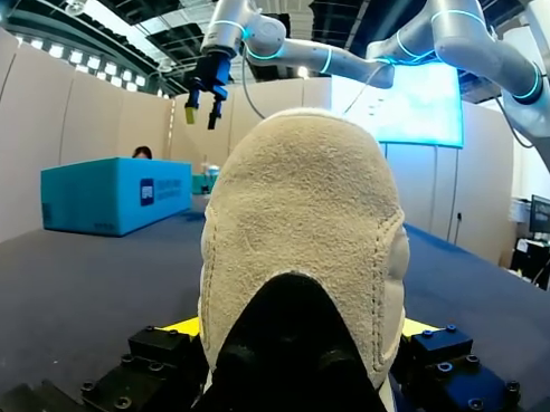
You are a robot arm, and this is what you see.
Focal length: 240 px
Give the depth of pixel column 312, row 97 relative to the camera. (Unit: meters) No need to be exact. Digits only.
2.1
Calculate the distance from pixel column 160, row 63 to pixel column 190, row 147. (Unit: meters) No need to be exact. Digits only.
4.2
What depth would a depth sensor at the camera report for pixel column 144, row 104 (meters)? No need to be exact. Digits only.
2.3
Let me know the depth of pixel column 209, row 34. (Unit: meters) No need to be exact. Digits only.
0.5
What's the distance to pixel column 160, row 63 from the camera position (meters)? No need to be exact. Digits only.
4.7
Depth check: which is nearer the camera, pixel column 190, row 147 or pixel column 438, row 308?
pixel column 438, row 308
